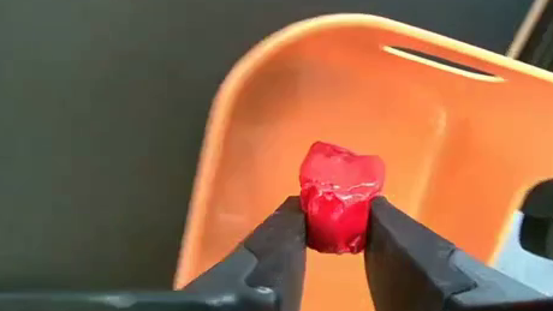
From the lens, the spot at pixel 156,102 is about seventeen centimetres away.
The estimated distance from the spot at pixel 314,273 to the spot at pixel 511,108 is thirteen centimetres.
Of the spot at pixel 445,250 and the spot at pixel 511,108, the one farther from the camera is the spot at pixel 511,108.
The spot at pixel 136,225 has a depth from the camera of nineteen centimetres.
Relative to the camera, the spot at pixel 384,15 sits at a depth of nineteen centimetres.
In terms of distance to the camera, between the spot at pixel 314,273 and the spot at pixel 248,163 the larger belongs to the spot at pixel 314,273.
